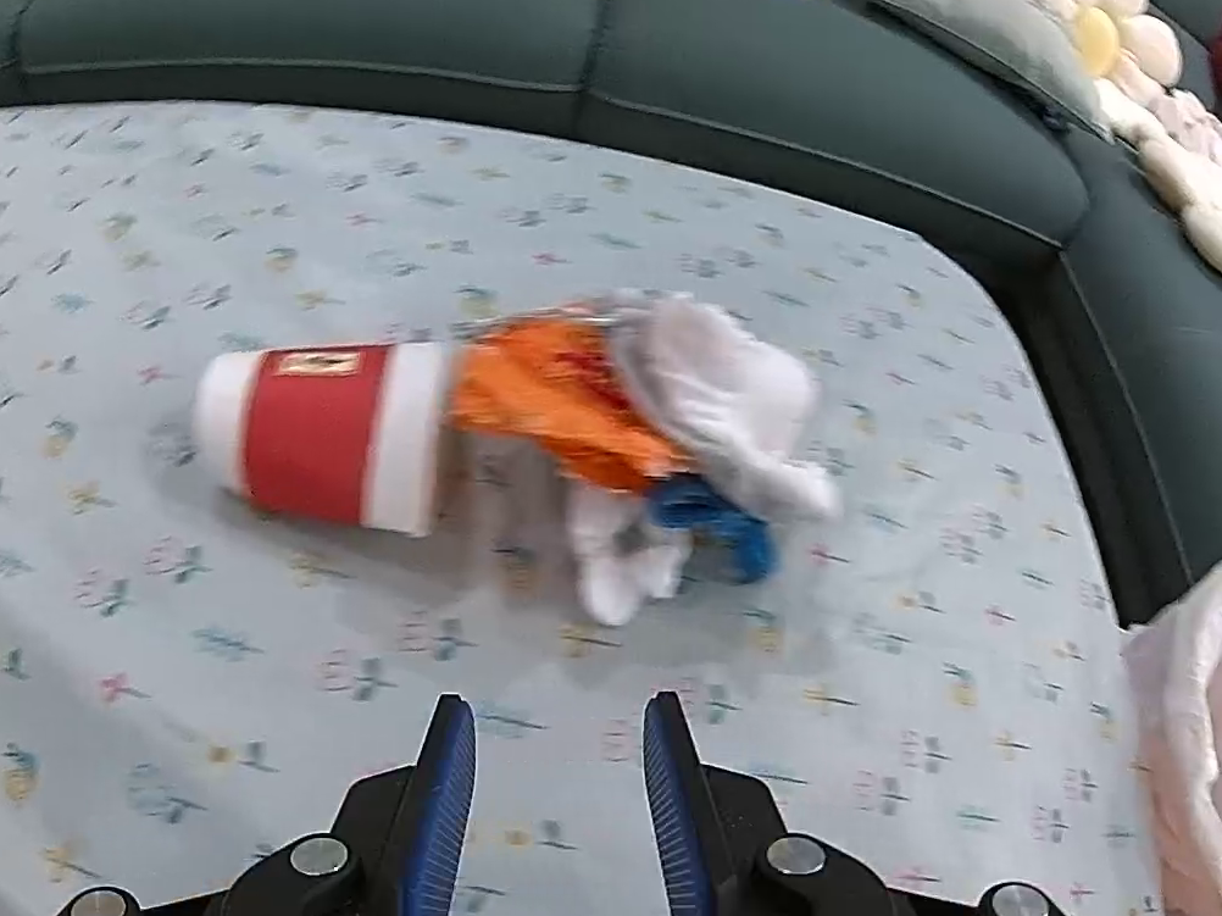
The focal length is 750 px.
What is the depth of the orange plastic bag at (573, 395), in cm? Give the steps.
Actual span ≈ 7.2 cm
Endpoints: (468, 351), (662, 434)
Span in pixels = √((662 − 468)² + (434 − 351)²) = 211 px
Depth = focal length × actual span / span in pixels = 750 × 7.2 / 211 = 25.6 cm
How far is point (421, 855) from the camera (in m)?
0.084
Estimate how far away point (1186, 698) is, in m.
0.276
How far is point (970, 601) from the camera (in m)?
0.311
